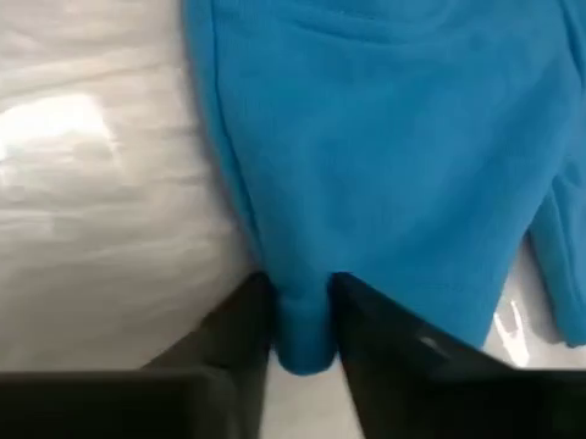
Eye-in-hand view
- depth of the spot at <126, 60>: 97 millimeters
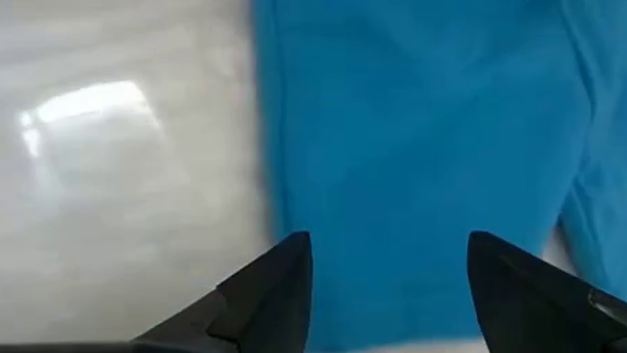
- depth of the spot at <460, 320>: 185 millimeters
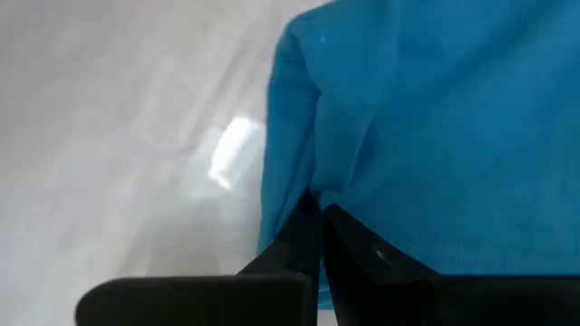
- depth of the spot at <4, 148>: 108 millimeters
